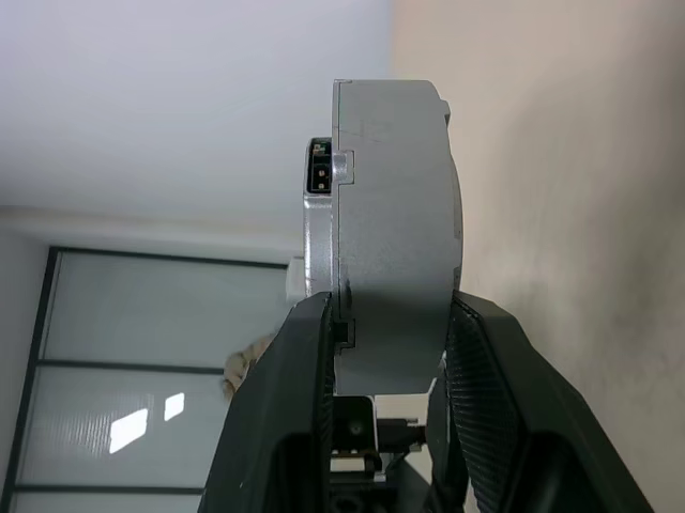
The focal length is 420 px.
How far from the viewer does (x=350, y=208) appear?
0.090 meters

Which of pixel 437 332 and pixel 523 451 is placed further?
pixel 437 332

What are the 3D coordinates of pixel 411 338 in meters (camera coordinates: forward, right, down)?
(0.095, 0.017, 0.018)

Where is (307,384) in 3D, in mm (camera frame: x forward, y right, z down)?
(65, -4, 20)

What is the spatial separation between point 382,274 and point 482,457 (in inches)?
1.53

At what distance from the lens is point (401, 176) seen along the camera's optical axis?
0.302 feet

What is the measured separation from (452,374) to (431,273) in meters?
0.023

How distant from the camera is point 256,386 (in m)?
0.066

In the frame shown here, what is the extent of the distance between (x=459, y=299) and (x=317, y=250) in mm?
34

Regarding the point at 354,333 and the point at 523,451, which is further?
the point at 354,333

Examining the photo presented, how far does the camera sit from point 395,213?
90 mm

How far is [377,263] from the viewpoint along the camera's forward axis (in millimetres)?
89

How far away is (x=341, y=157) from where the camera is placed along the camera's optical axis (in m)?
0.094

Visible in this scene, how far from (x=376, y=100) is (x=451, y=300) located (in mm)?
51

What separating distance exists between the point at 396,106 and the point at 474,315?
0.054m

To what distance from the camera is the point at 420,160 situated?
3.68 inches

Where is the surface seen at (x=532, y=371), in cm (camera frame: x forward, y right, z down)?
(6.7, 3.1, 1.8)

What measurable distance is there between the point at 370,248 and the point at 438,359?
0.105ft

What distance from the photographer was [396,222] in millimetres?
89

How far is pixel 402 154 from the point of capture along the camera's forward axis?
3.71 inches
